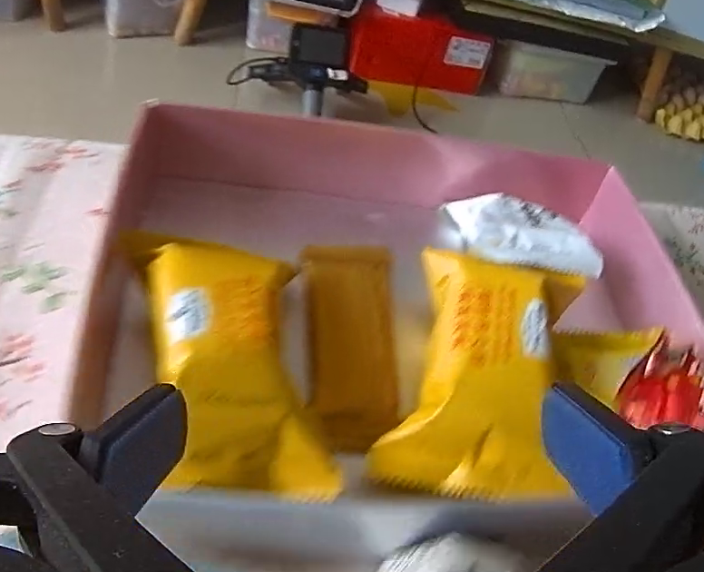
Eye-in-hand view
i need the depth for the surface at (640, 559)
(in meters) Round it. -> 0.07
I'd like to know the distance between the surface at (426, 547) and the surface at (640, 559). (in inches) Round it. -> 5
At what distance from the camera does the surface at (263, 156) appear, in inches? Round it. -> 13
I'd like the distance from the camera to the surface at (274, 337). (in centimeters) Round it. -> 23
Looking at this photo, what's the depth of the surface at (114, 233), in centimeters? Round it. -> 25
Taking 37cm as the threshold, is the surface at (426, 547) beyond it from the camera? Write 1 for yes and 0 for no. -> 0
